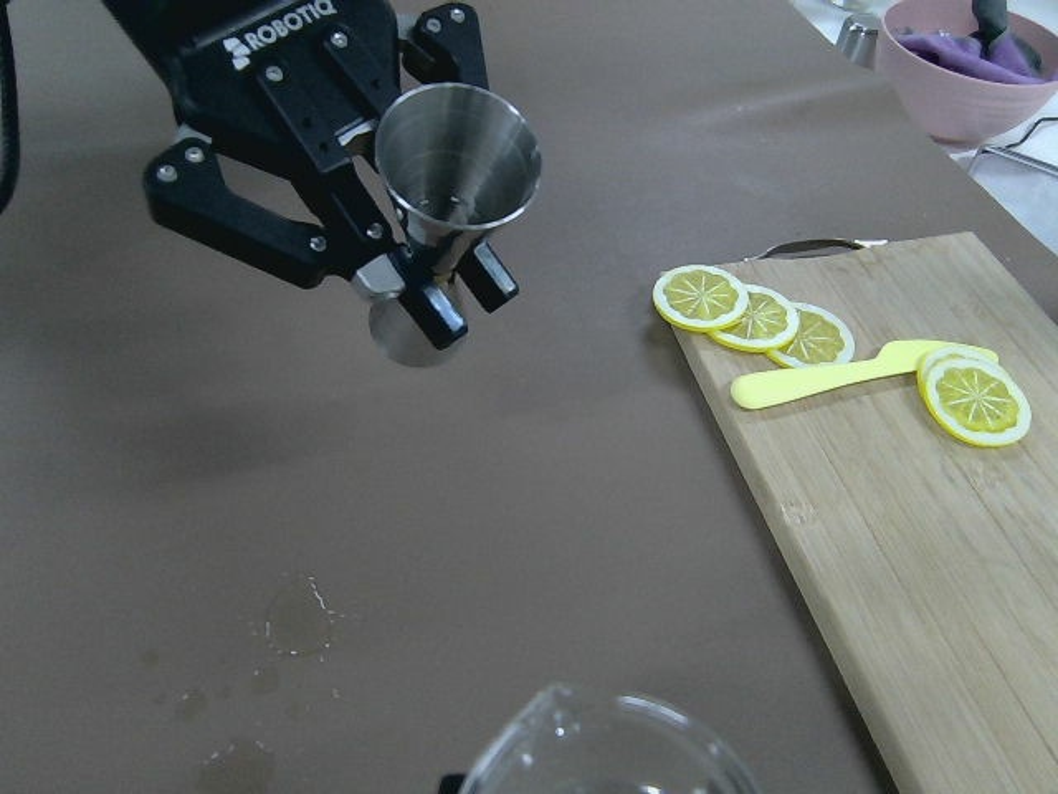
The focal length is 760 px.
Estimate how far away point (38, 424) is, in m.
0.414
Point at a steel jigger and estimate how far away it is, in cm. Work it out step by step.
Pixel: (457, 153)
Edge pixels: (451, 344), (459, 83)
Size in pixels = √((459 - 451)² + (344 - 83)²) = 261 px
Physical size ≈ 8.7 cm
Distance from the camera = focal length × physical size / size in pixels = 760 × 8.7 / 261 = 25.3 cm
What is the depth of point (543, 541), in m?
0.386
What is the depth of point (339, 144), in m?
0.254
